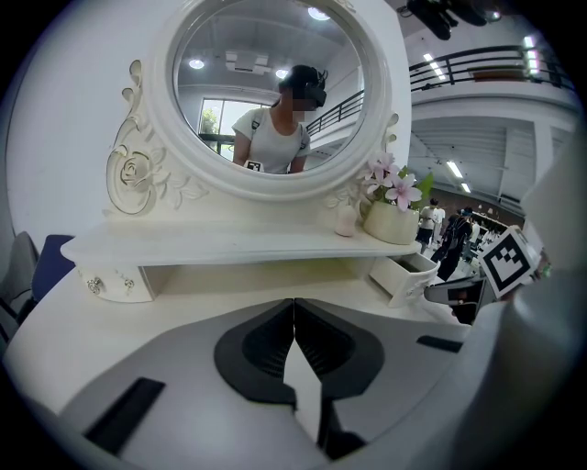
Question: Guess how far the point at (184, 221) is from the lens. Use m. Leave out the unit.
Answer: 0.217

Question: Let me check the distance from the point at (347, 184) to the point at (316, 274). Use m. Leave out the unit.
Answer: 0.208

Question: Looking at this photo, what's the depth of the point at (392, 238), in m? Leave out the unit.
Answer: 0.247

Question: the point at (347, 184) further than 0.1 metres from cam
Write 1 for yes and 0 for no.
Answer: 1

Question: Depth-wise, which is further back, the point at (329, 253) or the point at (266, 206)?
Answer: point at (266, 206)

